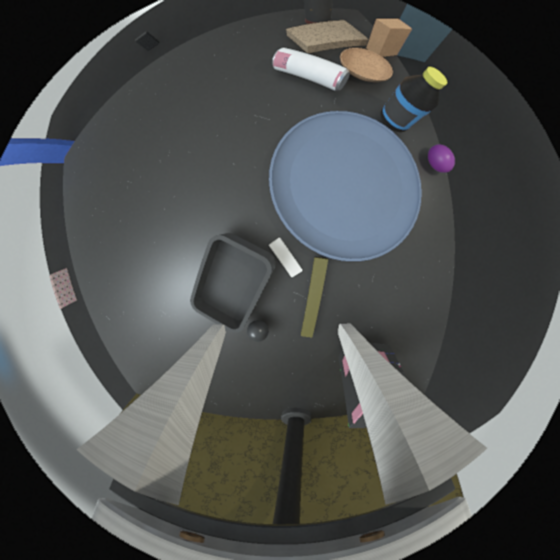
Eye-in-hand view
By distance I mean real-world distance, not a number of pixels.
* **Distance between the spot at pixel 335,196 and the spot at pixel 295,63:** 10.5 inches
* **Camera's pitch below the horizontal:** 70°
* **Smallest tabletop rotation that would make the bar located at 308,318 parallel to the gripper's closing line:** 83°
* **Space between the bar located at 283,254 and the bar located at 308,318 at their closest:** 0.7 inches
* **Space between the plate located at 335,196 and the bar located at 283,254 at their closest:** 1.1 inches
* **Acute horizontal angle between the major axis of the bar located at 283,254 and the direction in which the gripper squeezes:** 55°
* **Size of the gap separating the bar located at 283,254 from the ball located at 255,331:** 4.1 inches
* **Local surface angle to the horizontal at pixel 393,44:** 90°
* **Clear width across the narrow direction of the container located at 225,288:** 4.1 inches
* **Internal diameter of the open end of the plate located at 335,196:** 10.0 inches
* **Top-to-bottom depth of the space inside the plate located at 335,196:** 0.7 inches
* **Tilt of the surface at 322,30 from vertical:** 90°
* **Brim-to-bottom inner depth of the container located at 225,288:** 1.3 inches
